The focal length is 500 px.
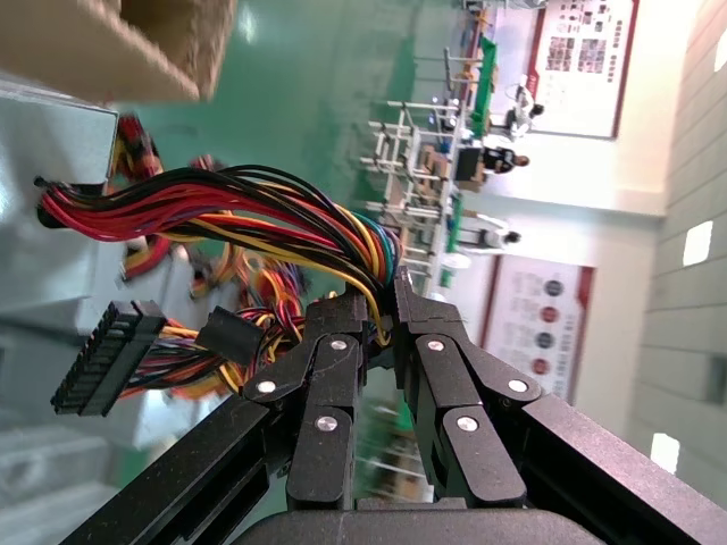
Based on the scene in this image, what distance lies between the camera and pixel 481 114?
7.126 m

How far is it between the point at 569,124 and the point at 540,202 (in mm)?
1431

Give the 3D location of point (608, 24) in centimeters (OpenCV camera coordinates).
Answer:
(422.4, -429.2, 870.4)

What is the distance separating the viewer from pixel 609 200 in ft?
28.323

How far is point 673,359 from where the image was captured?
23.131 feet

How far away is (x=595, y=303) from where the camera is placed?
8607mm

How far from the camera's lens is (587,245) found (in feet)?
28.544

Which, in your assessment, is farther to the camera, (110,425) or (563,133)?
(563,133)

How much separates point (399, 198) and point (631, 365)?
5960 millimetres

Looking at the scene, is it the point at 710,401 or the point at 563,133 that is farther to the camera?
the point at 563,133

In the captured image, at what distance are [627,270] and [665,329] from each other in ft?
4.451

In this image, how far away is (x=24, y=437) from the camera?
0.464 meters

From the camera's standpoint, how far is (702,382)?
618.1 centimetres

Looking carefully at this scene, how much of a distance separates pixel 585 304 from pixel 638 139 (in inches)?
116.69

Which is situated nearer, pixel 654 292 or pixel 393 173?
pixel 393 173

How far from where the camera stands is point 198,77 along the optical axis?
0.433m

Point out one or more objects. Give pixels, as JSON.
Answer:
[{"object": "wires", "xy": [234, 209]}]

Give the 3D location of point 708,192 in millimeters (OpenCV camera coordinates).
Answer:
(4725, -1099, 6938)
